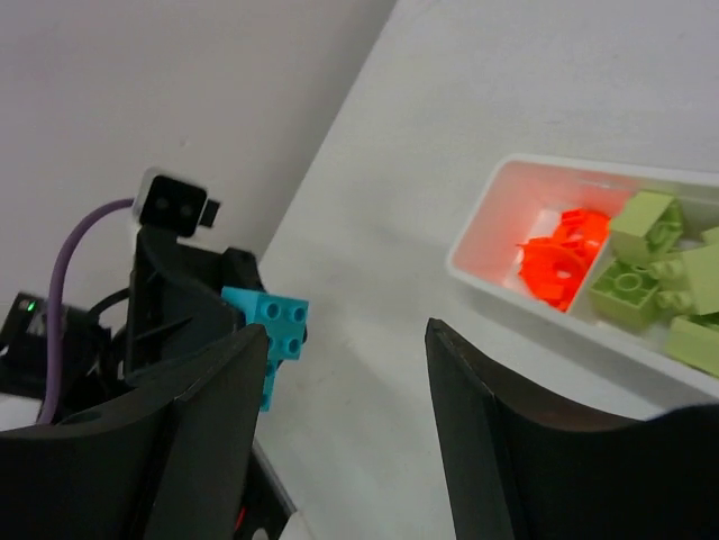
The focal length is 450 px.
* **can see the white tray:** True.
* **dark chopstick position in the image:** Dark chopstick not found.
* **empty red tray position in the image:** No empty red tray in view.
